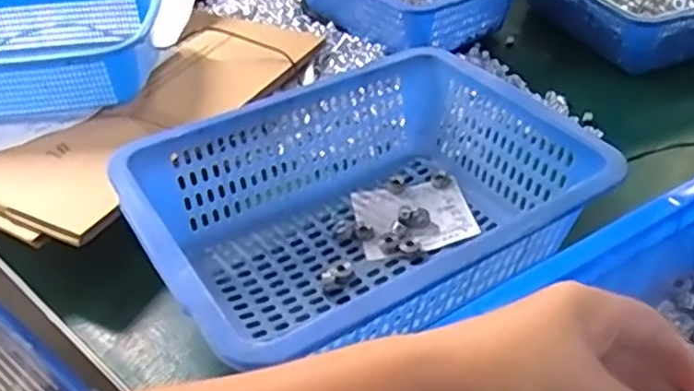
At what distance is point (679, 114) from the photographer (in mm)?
827

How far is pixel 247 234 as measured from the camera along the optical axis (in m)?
0.649

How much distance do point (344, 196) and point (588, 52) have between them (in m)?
0.475

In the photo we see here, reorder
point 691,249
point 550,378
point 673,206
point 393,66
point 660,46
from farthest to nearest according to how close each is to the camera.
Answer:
point 660,46
point 393,66
point 691,249
point 673,206
point 550,378

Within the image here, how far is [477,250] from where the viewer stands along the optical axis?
465 millimetres

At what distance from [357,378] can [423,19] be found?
1.888 feet

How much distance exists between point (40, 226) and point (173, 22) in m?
0.358

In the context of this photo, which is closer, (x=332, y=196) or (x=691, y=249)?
(x=691, y=249)

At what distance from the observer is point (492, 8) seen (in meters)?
0.878

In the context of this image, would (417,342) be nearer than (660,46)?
Yes

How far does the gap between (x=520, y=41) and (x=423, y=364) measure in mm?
713

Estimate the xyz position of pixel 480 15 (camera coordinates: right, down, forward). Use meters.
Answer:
(0.174, -0.235, 0.870)

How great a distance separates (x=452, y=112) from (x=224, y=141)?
238 millimetres

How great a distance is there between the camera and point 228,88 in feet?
2.619

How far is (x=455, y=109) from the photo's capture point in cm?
69.2

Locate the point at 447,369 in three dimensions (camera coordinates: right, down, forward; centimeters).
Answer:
(4.7, 8.1, 32.0)

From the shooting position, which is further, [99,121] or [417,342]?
[99,121]

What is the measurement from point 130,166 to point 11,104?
0.244 m

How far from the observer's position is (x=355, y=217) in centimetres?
67.1

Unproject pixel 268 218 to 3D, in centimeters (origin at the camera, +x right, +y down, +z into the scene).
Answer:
(-7.6, 2.2, 66.4)

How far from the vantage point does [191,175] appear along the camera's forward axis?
0.609 meters

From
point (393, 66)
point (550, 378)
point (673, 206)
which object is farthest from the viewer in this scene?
point (393, 66)

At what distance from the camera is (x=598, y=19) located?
0.833 metres
